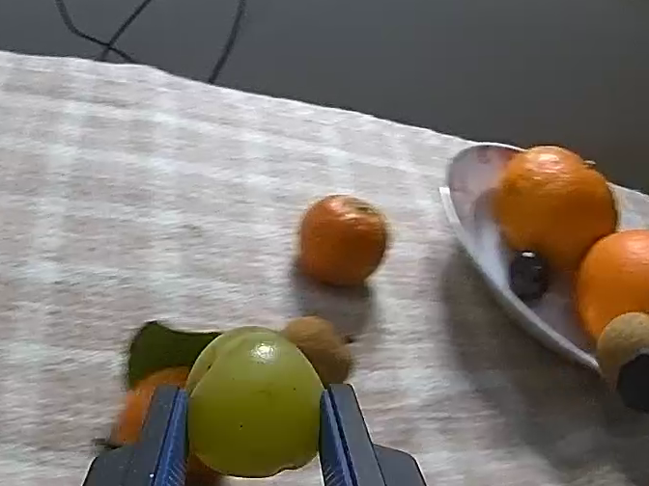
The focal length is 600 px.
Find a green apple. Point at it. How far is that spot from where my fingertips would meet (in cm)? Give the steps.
Where the fingertips would meet: pixel (252, 403), depth ≈ 13.1 cm
Green apple: pixel (252, 424), depth ≈ 11.2 cm
Ahead = object depth - fingertip depth = 11.2 - 13.1 = -1.9 cm
Right of the fingertips ≈ 0.0 cm
Down from the fingertips ≈ 0.0 cm
Straight-line distance = √(ahead² + right² + down²) = √((-1.9)² + 0.0² + 0.0²) = 1.9 cm
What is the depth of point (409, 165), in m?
0.36
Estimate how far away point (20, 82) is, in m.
0.30
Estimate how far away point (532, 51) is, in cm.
67.4
